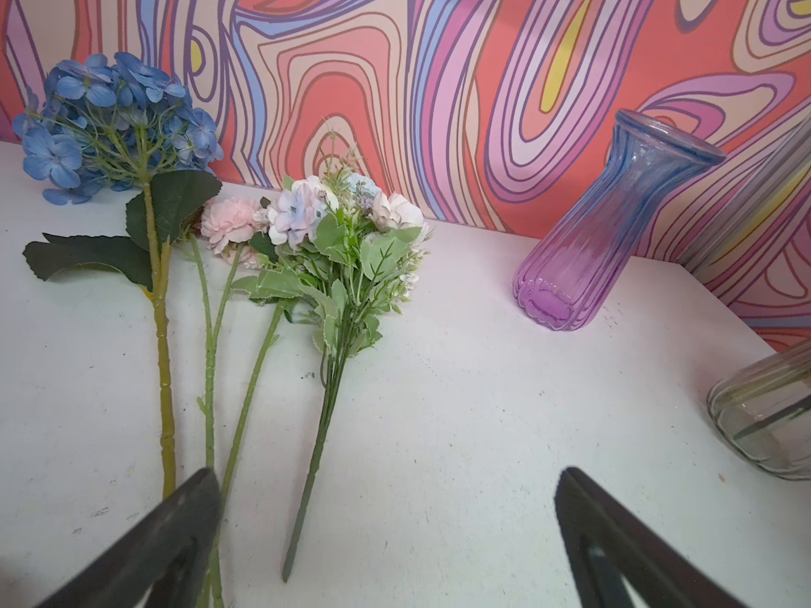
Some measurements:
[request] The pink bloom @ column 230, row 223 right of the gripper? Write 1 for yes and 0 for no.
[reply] 0
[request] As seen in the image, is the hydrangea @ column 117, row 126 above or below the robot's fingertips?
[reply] Above
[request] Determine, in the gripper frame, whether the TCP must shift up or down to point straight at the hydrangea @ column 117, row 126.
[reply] Up
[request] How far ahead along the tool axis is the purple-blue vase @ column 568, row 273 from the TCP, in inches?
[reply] 12.0 in
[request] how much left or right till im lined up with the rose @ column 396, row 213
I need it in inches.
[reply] Right 0.4 in
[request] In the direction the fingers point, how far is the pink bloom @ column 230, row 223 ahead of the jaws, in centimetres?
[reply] 29.1 cm
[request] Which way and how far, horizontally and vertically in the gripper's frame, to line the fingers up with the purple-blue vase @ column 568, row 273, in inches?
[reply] Right 8.4 in, down 2.9 in
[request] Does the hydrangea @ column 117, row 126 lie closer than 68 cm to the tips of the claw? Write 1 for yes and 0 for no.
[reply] 1
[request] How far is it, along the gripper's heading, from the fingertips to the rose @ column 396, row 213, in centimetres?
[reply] 23.3 cm
